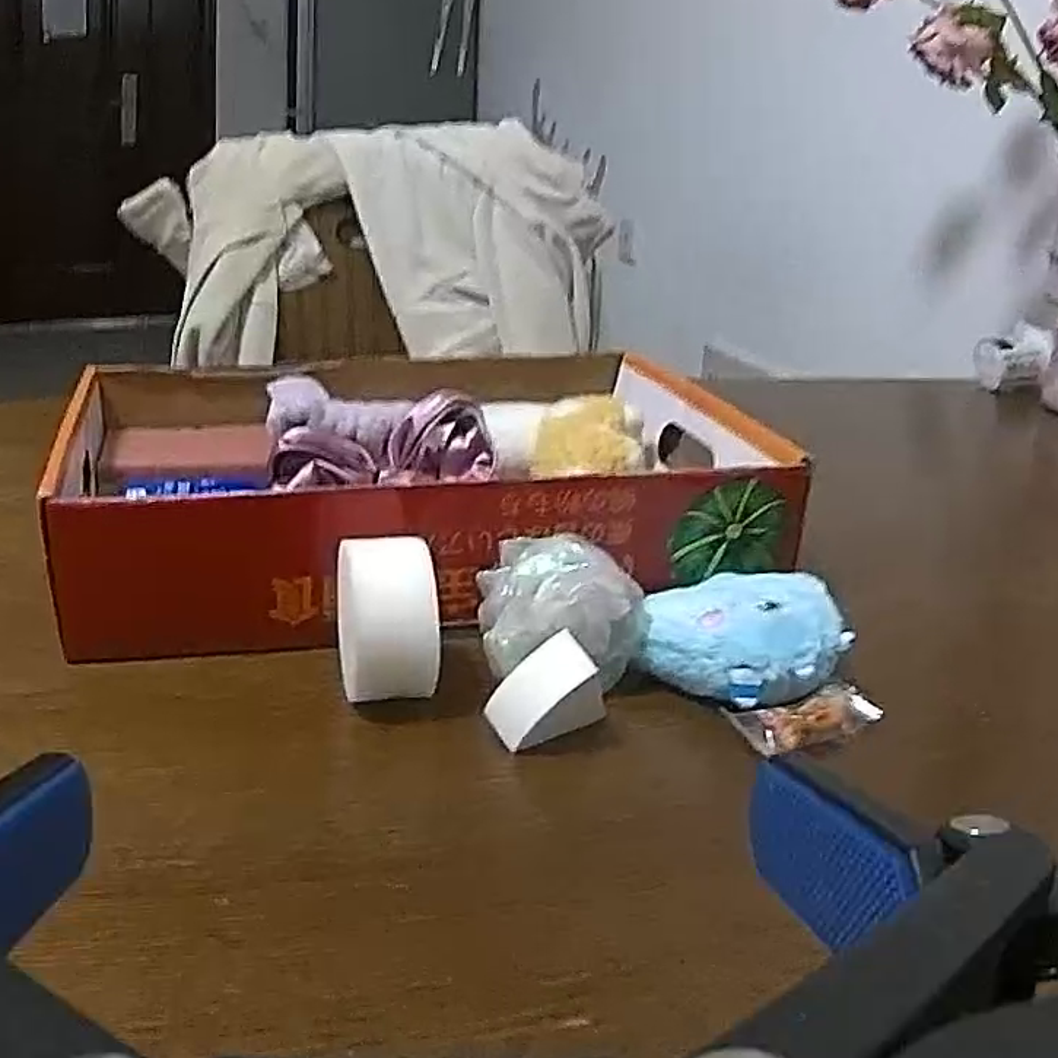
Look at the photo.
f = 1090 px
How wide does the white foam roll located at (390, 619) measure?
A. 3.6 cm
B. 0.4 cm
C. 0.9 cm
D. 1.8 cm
A
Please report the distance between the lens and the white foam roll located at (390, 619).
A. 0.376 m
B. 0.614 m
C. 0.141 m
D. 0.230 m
A
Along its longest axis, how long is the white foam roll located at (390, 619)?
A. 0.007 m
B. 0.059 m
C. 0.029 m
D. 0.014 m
B
